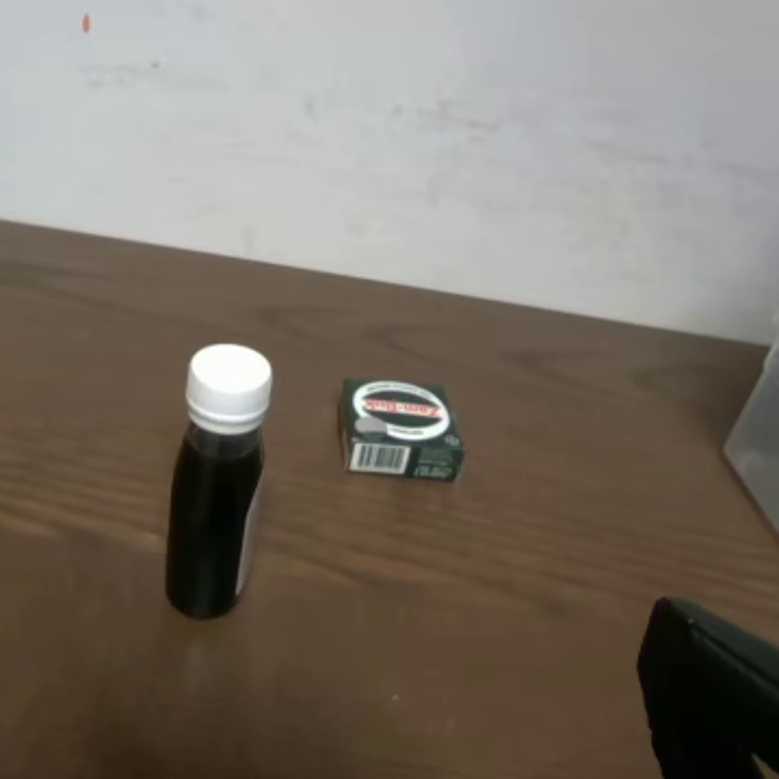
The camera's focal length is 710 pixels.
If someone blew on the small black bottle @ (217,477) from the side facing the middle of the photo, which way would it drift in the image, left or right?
Left.
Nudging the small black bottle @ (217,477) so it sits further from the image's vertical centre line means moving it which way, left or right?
Left.
